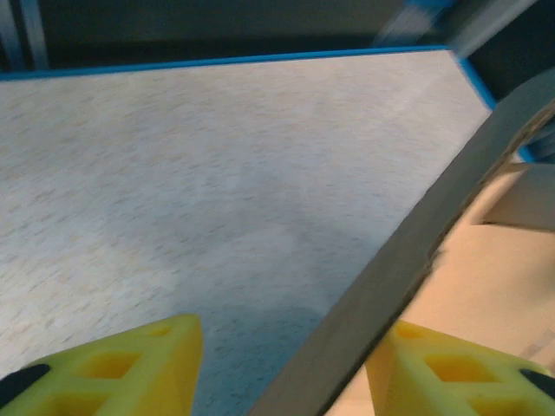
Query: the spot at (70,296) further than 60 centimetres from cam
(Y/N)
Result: N
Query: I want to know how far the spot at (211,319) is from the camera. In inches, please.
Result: 11.2 inches
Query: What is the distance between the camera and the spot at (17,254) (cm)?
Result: 24.2 centimetres
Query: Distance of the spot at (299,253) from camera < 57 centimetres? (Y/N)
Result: Y
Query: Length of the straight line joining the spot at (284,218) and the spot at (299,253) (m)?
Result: 0.039 metres
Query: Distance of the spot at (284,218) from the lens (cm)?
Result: 35.7 centimetres
